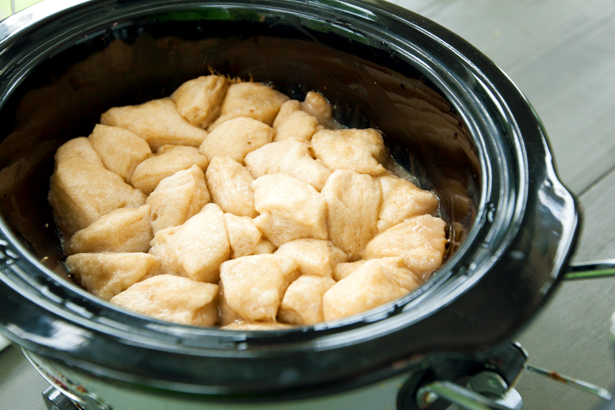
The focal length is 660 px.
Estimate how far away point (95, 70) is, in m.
0.468
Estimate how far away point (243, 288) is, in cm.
36.5
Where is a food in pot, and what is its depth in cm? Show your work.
Pixel: (240, 209)
Edges: (52, 188), (443, 234)
Size in the image = sqrt((443 - 52)**2 + (234 - 188)**2) = 394 px
Real size ~ 24.9 cm
Depth = focal length * real size / size in the image = 660 * 24.9 / 394 = 41.7 cm
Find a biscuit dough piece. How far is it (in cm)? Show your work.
Pixel: (172, 301)
Edges: (116, 295), (216, 305)
Size in the image = sqrt((216 - 116)**2 + (305 - 295)**2) = 100 px
Real size ~ 5.6 cm
Depth = focal length * real size / size in the image = 660 * 5.6 / 100 = 37.0 cm
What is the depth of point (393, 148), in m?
0.487
